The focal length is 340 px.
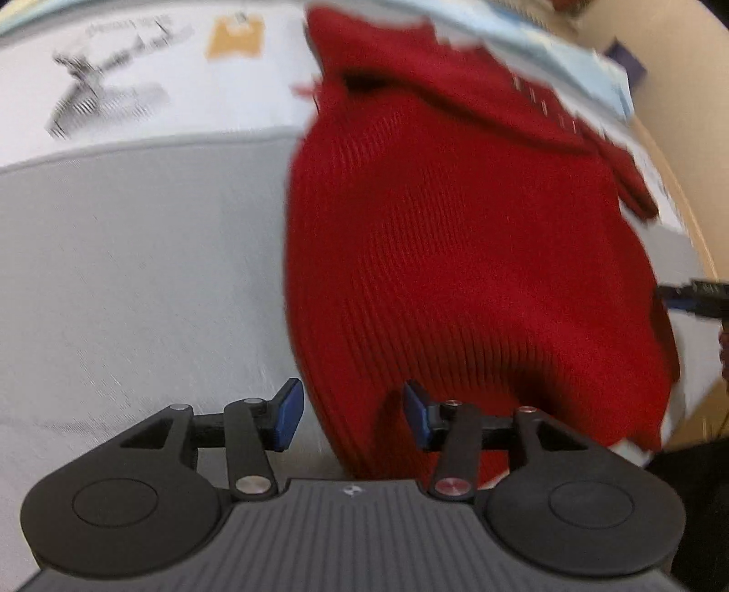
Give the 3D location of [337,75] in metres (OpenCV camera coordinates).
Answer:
(-0.017, -0.219, 0.272)

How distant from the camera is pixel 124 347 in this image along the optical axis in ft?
0.54

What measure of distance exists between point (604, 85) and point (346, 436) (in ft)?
3.84

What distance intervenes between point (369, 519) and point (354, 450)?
121 mm

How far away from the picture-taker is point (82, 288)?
0.16 m

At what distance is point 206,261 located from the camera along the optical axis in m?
0.20

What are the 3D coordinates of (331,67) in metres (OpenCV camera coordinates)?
(-0.023, -0.232, 0.274)

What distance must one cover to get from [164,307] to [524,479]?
0.639ft

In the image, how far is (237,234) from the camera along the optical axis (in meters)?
0.21

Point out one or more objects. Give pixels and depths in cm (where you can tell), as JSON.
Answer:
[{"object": "white printed sheet", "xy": [137, 91], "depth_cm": 22.1}, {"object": "dark red ribbed knit sweater", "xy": [456, 250]}]

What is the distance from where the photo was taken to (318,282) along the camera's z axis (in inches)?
7.76

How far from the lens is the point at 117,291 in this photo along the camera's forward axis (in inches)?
6.74

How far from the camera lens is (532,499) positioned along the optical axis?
5.2 cm

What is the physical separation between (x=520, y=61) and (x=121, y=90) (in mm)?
739

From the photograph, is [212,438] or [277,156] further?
[277,156]

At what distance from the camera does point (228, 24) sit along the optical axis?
29.1cm

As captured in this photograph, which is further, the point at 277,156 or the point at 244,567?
the point at 277,156

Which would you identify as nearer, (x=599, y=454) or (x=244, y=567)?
(x=244, y=567)
